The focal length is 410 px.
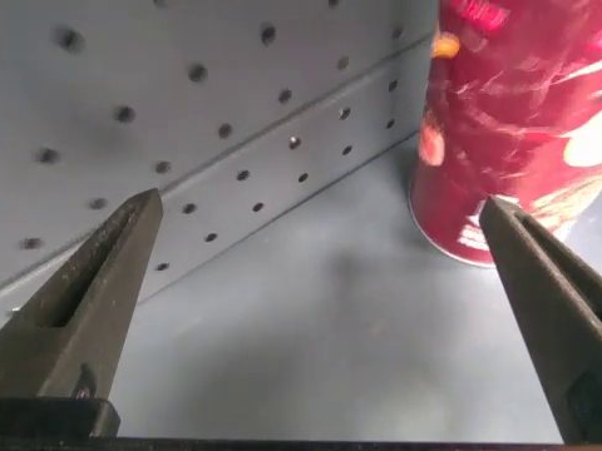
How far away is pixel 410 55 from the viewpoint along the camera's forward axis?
165 millimetres

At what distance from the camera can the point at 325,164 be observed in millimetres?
184

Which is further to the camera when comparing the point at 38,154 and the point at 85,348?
the point at 38,154

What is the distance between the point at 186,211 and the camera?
158 millimetres

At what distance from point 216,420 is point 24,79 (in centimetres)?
12.6

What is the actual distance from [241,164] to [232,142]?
0.039 feet

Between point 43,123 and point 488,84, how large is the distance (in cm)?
11.8

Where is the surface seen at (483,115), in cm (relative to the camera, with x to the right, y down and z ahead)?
(5.1, -3.1, 11.7)

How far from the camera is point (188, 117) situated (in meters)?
0.13

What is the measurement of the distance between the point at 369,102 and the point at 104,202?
11.0 centimetres

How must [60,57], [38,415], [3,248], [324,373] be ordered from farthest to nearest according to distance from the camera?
1. [324,373]
2. [3,248]
3. [60,57]
4. [38,415]

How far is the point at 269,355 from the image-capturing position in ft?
0.53

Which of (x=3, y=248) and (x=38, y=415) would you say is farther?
(x=3, y=248)

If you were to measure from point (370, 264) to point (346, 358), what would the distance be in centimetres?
4.1

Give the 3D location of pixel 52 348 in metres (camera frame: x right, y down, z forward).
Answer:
(-0.045, 0.022, 0.072)

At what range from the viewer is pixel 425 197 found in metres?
0.16

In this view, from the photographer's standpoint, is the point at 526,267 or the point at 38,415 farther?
the point at 526,267

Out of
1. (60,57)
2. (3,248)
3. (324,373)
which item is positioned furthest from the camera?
(324,373)

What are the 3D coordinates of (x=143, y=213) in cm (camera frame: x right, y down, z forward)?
(-4.3, -0.3, 11.1)

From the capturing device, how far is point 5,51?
0.298 feet

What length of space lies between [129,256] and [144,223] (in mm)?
14

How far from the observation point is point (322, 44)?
0.14 metres

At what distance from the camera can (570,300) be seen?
88 millimetres
